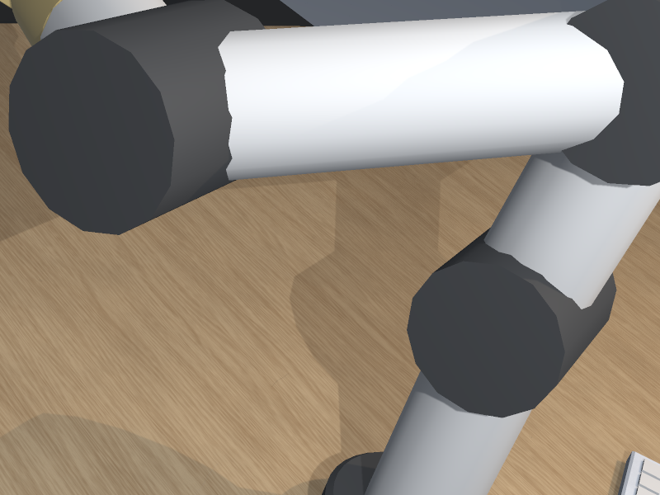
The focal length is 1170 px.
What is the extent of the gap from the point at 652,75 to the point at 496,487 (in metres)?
0.394

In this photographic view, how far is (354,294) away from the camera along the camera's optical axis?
995mm

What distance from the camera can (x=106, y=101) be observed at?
47.8cm

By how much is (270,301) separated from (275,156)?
43.5 cm

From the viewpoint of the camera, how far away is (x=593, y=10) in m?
0.535

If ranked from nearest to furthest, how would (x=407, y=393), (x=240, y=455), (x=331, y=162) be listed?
1. (x=331, y=162)
2. (x=240, y=455)
3. (x=407, y=393)

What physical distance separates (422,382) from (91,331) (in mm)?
277

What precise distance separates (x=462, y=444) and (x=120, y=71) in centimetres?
30.7

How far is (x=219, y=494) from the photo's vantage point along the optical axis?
739mm

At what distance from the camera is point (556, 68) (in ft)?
1.745

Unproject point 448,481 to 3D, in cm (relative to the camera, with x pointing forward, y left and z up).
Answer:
(67.5, -6.8, -13.4)

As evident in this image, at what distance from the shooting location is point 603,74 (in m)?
0.536

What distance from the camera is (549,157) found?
0.590m

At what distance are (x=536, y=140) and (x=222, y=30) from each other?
0.153m

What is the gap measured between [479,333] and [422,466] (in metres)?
0.105

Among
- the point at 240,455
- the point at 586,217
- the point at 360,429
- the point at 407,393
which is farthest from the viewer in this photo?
the point at 407,393

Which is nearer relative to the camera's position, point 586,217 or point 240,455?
point 586,217

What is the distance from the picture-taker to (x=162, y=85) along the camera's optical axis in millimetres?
466

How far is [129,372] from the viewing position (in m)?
0.812

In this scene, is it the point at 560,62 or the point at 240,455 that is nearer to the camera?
the point at 560,62

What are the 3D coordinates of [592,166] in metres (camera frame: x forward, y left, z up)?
(0.558, -0.125, 0.039)

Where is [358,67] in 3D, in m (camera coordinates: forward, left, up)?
(0.513, -0.012, 0.079)
